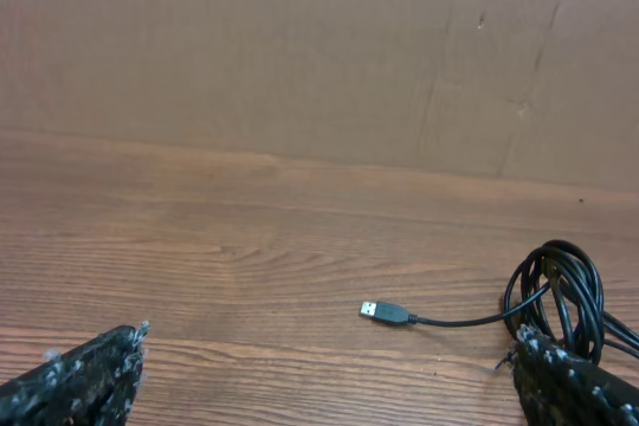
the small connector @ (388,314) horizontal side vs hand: right
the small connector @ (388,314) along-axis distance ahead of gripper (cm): 18.7
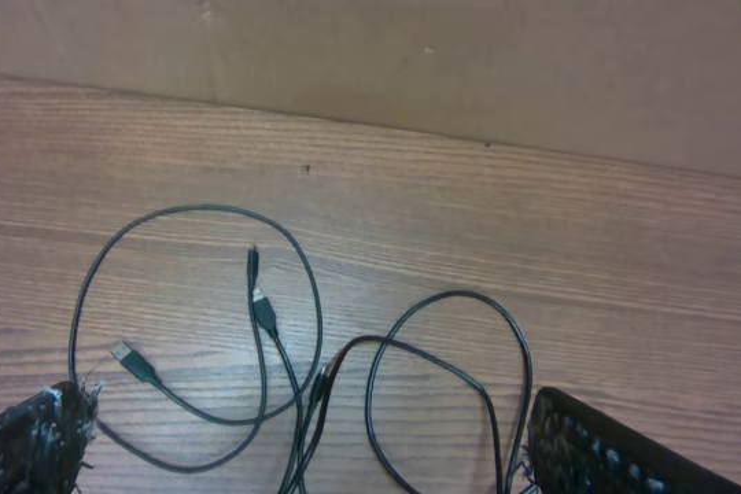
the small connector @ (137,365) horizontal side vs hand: left
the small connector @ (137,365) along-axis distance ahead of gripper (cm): 22.7
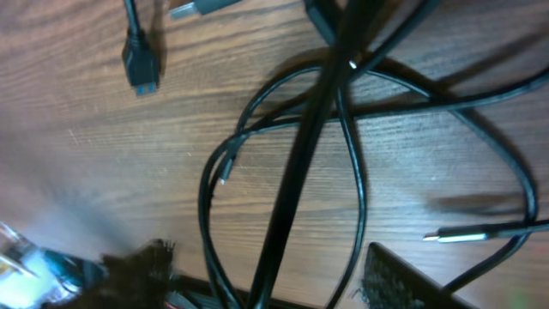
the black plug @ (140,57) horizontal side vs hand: left
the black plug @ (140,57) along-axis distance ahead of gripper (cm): 7.8
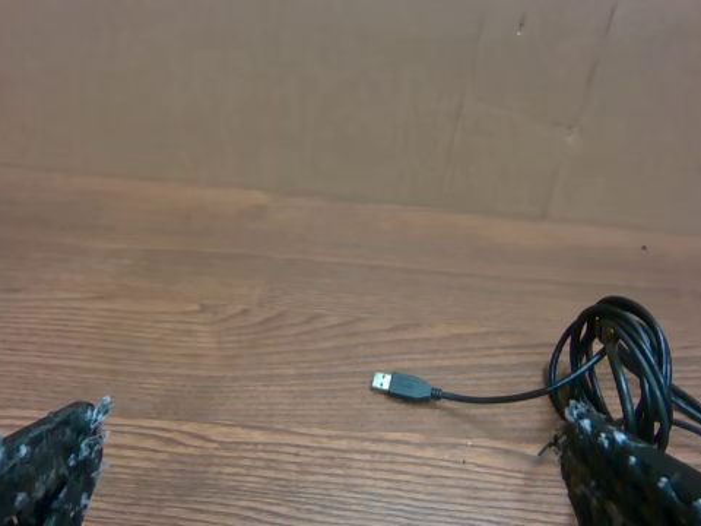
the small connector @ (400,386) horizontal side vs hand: right
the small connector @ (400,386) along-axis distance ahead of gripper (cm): 18.8
